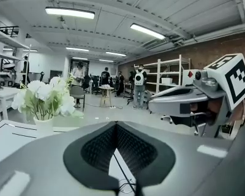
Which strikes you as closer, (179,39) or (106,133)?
(106,133)

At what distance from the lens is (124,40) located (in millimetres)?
3636

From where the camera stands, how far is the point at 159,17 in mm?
1885

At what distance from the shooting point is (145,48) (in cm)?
401.9

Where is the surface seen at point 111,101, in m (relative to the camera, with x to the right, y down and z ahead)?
(-0.516, 0.170, 4.476)

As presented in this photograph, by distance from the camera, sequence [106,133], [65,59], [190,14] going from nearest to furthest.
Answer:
[106,133] → [190,14] → [65,59]

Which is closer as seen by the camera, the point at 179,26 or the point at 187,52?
the point at 179,26

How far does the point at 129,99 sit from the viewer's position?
4.945m

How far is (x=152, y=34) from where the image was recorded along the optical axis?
7.508ft

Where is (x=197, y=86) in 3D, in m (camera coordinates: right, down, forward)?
(0.149, -0.015, 0.158)

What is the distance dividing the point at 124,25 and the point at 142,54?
2.891m

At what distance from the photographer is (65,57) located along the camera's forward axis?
444.6cm

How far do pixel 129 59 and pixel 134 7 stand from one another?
12.874 ft

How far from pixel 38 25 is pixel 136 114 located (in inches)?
200.22

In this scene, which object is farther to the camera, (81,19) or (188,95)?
(81,19)

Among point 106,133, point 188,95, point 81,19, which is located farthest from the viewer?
point 81,19

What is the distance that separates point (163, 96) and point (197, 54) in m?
3.790

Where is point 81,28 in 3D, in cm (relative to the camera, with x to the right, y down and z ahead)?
(-161.1, -262.0, 269.3)

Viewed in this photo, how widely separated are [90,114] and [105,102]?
1.372m

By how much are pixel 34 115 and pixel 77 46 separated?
5376mm

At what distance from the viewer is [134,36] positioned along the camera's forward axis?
3.327 metres

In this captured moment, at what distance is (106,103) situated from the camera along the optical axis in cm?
404.6

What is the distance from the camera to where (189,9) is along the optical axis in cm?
135.4
